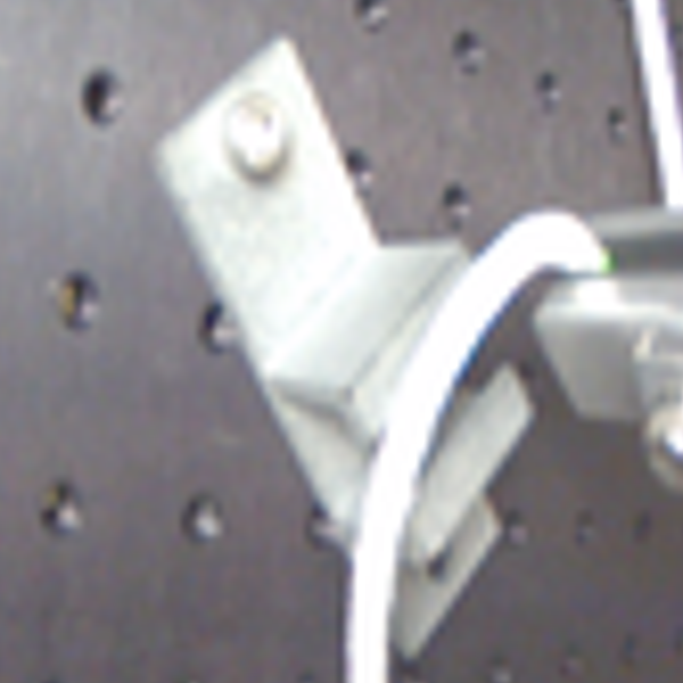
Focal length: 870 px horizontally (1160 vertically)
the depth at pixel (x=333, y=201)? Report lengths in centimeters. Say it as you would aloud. Fifteen centimetres.
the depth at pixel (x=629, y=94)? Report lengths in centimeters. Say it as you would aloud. Twenty centimetres.
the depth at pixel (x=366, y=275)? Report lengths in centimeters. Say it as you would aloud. Fifteen centimetres.
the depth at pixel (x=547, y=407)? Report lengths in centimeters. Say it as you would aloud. Nineteen centimetres.
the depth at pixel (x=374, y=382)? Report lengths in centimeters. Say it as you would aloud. Thirteen centimetres.
